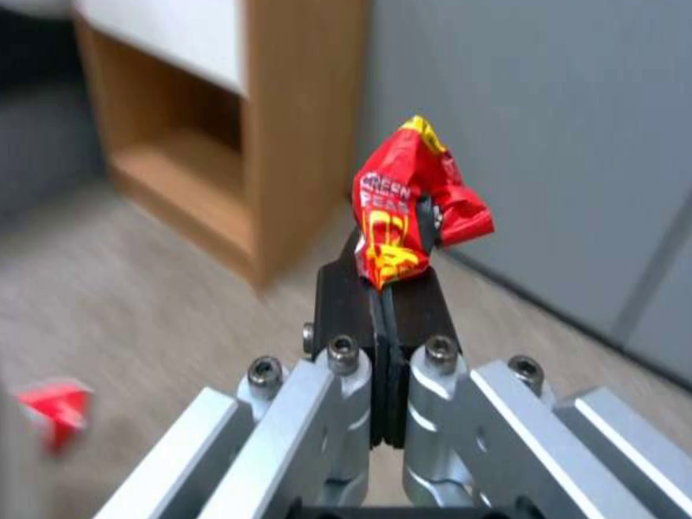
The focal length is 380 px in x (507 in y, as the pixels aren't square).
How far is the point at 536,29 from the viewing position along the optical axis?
0.576m

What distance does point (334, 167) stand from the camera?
77.6 cm

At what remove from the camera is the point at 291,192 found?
667mm

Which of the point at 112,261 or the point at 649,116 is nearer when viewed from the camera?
the point at 649,116

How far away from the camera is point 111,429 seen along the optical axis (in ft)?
1.572

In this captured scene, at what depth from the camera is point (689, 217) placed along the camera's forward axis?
55.5 centimetres

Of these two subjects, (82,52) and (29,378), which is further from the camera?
(82,52)

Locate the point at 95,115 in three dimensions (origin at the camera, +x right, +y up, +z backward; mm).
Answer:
(-530, 228, -797)

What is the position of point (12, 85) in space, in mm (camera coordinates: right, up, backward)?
(-574, 225, -646)

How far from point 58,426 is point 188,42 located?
403 mm

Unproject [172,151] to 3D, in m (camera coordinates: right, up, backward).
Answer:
(-0.369, 0.173, -0.806)

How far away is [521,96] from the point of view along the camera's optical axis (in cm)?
62.0

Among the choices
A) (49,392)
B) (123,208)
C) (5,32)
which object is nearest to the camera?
(49,392)

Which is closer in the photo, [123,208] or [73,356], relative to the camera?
[73,356]

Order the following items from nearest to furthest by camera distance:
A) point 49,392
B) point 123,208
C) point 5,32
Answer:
point 49,392, point 5,32, point 123,208

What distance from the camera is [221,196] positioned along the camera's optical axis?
2.356ft

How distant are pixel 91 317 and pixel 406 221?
0.638 m

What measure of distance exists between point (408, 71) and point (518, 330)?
0.399 metres

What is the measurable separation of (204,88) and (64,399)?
0.603m

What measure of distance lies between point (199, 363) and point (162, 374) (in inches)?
2.03

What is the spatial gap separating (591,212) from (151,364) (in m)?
0.708

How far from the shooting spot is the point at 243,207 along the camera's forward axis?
70.2cm

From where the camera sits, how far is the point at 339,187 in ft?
2.704
